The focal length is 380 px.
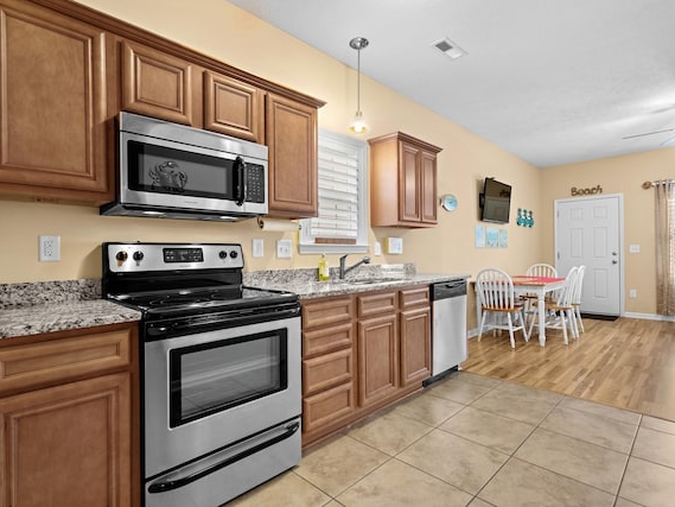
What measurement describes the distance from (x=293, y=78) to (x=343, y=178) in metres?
0.88

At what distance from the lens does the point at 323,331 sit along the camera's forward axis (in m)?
2.17

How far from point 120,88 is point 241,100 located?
2.05ft

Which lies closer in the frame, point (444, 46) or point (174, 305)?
point (174, 305)

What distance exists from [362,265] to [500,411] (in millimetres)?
1497

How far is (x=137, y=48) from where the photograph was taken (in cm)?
176

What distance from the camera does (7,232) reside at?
165 cm

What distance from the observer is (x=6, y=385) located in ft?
3.92

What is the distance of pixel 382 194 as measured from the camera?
11.1 feet

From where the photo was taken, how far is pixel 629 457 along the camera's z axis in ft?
6.69

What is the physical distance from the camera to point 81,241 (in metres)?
1.84

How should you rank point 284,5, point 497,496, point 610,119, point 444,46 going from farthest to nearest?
point 610,119, point 444,46, point 284,5, point 497,496

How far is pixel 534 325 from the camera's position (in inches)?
206

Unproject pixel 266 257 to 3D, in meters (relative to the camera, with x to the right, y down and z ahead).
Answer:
(-0.49, 0.02, 2.59)

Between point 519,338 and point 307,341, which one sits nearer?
point 307,341

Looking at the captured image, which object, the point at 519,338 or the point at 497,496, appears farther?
the point at 519,338

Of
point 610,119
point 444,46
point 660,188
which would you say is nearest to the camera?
point 444,46

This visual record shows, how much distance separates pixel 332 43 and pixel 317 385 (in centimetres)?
247

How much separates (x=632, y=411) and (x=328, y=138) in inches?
116

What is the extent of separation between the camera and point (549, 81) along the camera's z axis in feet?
11.7

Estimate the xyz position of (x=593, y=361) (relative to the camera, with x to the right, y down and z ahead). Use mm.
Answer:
(2518, 1062, 3733)

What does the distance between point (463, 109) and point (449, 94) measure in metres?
0.50

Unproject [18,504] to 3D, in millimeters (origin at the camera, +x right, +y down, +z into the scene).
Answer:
(-1034, 811, 1226)
